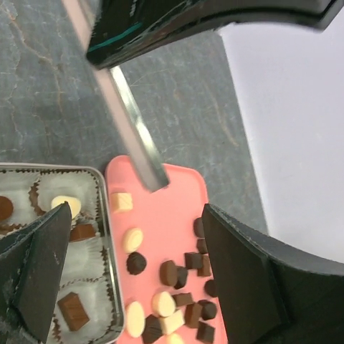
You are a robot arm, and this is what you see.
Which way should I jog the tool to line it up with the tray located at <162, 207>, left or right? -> Right
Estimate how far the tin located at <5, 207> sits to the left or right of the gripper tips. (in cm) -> Left by 12.8 cm
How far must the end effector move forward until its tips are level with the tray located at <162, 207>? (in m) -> 0.165 m
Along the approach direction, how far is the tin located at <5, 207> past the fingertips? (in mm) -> 69 mm
